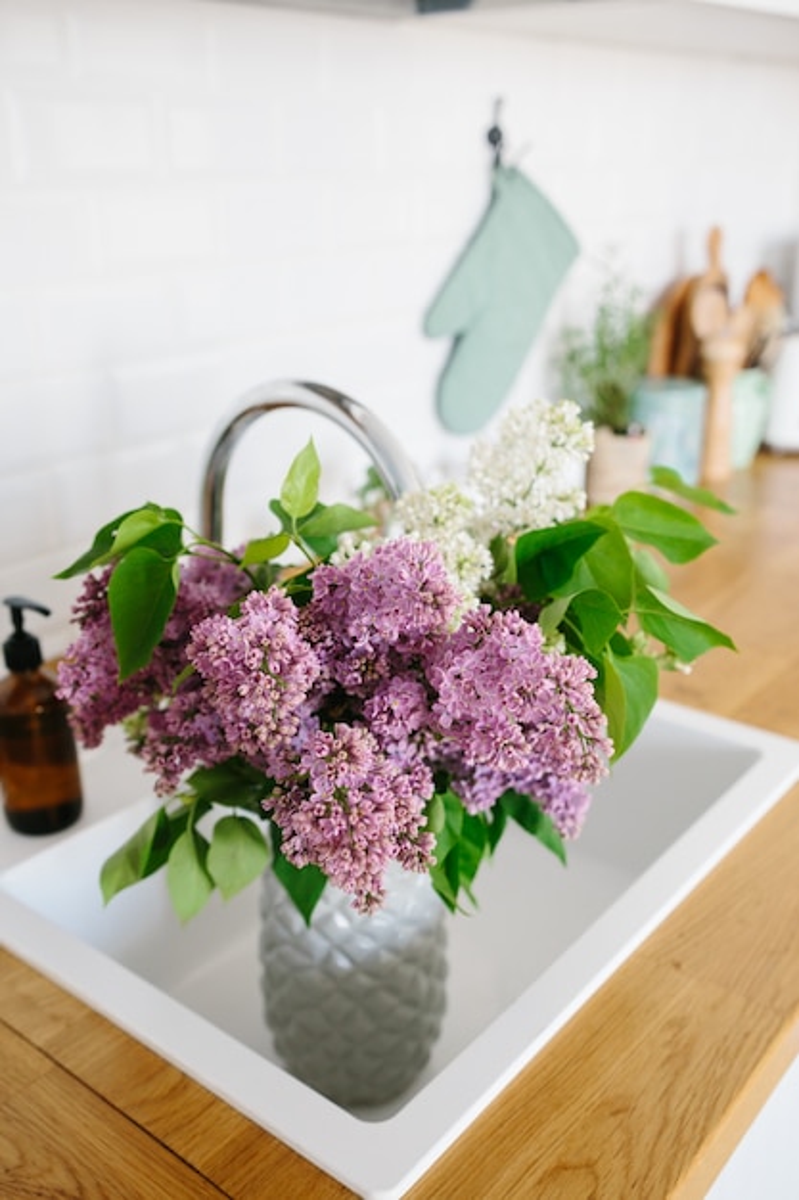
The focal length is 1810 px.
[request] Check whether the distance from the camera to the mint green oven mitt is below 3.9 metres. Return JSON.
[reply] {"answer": true}
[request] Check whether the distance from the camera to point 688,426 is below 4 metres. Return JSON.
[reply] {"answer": true}
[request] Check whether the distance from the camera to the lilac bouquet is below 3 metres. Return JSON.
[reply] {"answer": true}
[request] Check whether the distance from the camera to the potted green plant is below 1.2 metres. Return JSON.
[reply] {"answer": false}
